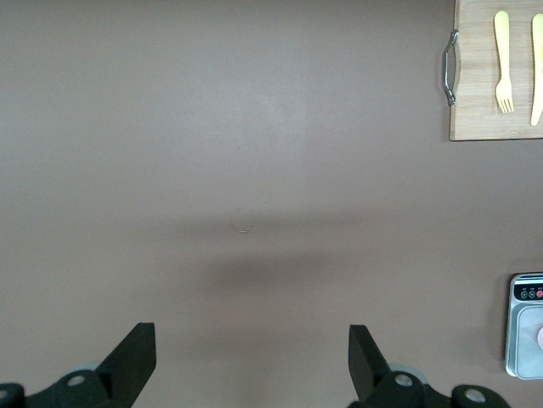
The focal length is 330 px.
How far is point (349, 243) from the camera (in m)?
0.592
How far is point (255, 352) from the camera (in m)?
0.619
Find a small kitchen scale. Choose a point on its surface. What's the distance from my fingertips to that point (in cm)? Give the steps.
Where the fingertips would meet: at (253, 332), depth ≈ 16.4 cm
Small kitchen scale: at (524, 322), depth ≈ 59.5 cm
Ahead = object depth - fingertip depth = 59.5 - 16.4 = 43.1 cm
Right of the fingertips ≈ 46.8 cm
Down from the fingertips ≈ 14.7 cm
Straight-line distance = √(ahead² + right² + down²) = √(43.1² + 46.8² + 14.7²) = 65.3 cm
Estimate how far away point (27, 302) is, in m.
0.590
